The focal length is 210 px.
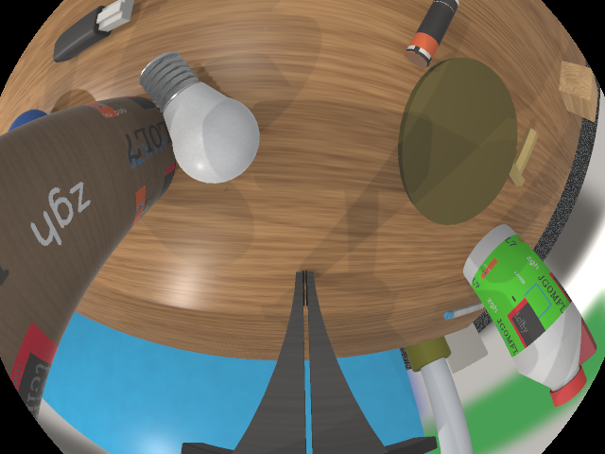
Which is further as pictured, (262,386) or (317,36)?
(262,386)

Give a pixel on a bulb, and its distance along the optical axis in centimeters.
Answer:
[200,121], 4.5 centimeters

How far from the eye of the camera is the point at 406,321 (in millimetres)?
176

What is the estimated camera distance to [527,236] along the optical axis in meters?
0.129

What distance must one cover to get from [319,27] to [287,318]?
176 millimetres

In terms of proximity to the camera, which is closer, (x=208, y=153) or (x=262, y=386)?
(x=208, y=153)

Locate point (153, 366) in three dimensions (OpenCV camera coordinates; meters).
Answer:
(-0.372, 0.348, 0.331)

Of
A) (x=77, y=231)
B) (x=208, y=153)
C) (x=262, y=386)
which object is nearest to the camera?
(x=77, y=231)

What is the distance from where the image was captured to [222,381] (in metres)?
0.353

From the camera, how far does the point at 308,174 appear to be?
0.085 meters

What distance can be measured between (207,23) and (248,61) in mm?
26

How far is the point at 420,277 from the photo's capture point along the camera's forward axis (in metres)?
0.134

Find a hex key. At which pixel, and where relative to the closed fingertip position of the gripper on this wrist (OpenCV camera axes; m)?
(521, 158), offset (0.142, -0.075, -0.047)

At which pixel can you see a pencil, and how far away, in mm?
[462, 310], 178 mm

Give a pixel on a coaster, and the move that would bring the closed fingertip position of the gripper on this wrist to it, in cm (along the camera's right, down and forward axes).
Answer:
(457, 140), offset (7.2, -7.1, -4.7)

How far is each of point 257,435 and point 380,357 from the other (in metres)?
0.532

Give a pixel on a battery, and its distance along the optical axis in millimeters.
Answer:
[426,39], 43 millimeters

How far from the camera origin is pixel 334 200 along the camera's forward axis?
9.3cm

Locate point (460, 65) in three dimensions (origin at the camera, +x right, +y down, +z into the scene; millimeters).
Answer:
(70, -71, 51)

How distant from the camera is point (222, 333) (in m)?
0.163

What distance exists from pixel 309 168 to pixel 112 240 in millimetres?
77

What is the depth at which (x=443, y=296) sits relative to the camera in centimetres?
15.9
